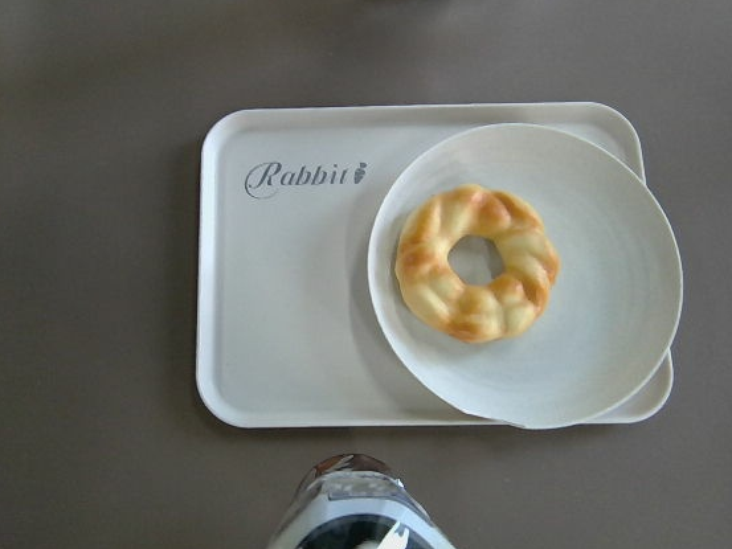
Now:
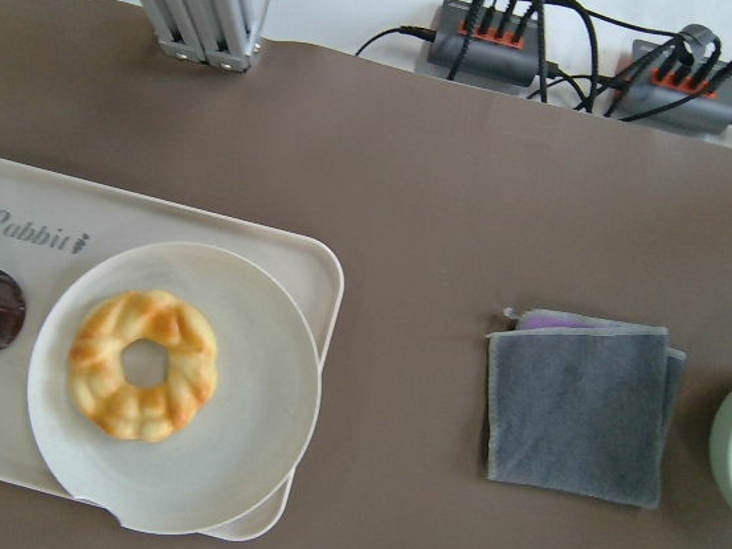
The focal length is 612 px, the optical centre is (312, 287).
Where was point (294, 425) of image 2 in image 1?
[652, 278]
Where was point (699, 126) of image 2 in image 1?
out of view
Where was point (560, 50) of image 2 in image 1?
out of view
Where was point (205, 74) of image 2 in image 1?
out of view
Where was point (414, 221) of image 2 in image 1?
[675, 66]
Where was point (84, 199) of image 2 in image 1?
[350, 130]
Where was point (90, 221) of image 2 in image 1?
[361, 149]
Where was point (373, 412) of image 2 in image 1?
[713, 252]
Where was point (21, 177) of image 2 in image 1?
[283, 127]
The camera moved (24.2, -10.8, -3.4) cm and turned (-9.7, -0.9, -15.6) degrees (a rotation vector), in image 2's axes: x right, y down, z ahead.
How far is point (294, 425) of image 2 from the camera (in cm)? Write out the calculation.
Match in image 1: (652, 278)
Lens distortion: small
Corrected for the turn = (652, 278) rotated by (9.7, 0.9, 15.6) degrees = (670, 269)
Disparity in x = 670 − 294 = 376 px
Pixels from centre = 670 − 312 = 358 px
Depth = (focal length × move right − pixels from centre × move ahead) ÷ disparity = (612 × 24.2 − 358 × (-3.4)) ÷ 376 = (14810.4 − (-1217.2)) ÷ 376 = 16027.6 ÷ 376 = 42.6 cm
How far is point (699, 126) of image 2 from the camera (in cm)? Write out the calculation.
Match in image 1: out of view, so can't triangulate
Depth ≈ 52.1 cm
